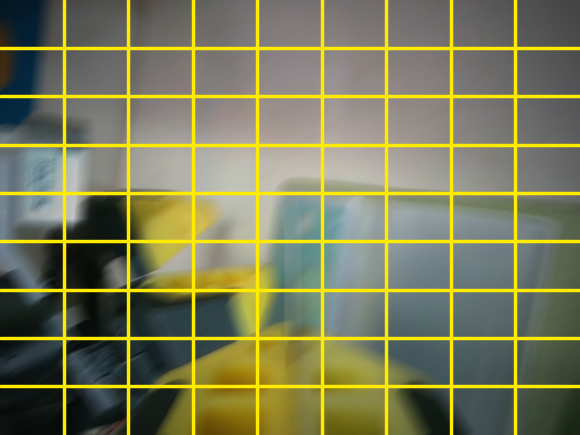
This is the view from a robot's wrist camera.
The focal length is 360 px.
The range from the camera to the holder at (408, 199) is 0.151 m.
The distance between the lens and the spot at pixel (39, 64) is 0.528 m.
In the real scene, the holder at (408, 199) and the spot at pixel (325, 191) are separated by 0.049 m, point to point.
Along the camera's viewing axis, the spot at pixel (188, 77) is 0.378 m out.
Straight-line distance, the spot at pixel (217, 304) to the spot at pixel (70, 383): 0.077 m.
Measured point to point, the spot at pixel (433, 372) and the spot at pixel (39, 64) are 0.649 m apart.
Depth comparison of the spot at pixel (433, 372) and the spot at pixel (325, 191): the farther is the spot at pixel (325, 191).
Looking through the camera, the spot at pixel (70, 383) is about 0.156 m away.
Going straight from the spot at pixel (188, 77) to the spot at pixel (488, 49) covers 0.318 m.
